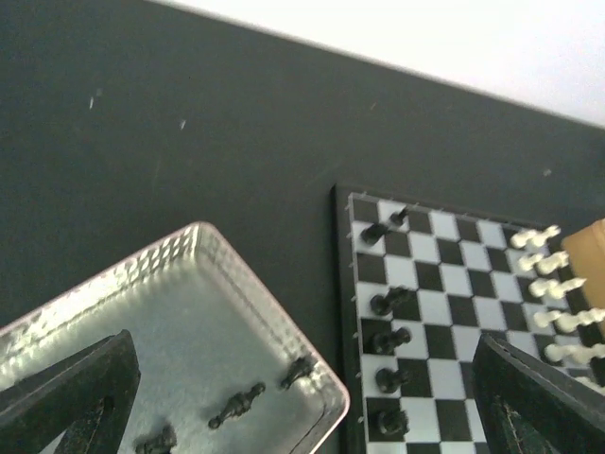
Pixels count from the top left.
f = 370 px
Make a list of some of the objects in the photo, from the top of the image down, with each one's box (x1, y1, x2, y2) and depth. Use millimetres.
1. chessboard: [334, 186, 595, 454], 354 mm
2. black chess piece: [389, 207, 408, 227], 374 mm
3. gray tray: [0, 223, 349, 454], 284 mm
4. black chess piece: [360, 223, 390, 246], 350 mm
5. white chess piece: [528, 225, 561, 247], 429 mm
6. white chess piece: [510, 229, 539, 249], 422 mm
7. white chess piece: [537, 251, 569, 274], 407 mm
8. white chess piece: [518, 253, 544, 271], 406 mm
9. white chess piece: [546, 277, 586, 299], 396 mm
10. white chess piece: [528, 279, 559, 298], 395 mm
11. black chess piece: [371, 287, 412, 316], 316 mm
12. white chess piece: [554, 308, 605, 333], 379 mm
13. white chess piece: [533, 310, 562, 328], 375 mm
14. black chess piece: [371, 327, 411, 355], 301 mm
15. white chess piece: [544, 343, 579, 362], 359 mm
16. black chess piece: [280, 357, 315, 390], 277 mm
17. black chess piece: [375, 368, 410, 393], 288 mm
18. black chess piece: [208, 382, 266, 429], 253 mm
19. black chess piece: [376, 410, 409, 435], 275 mm

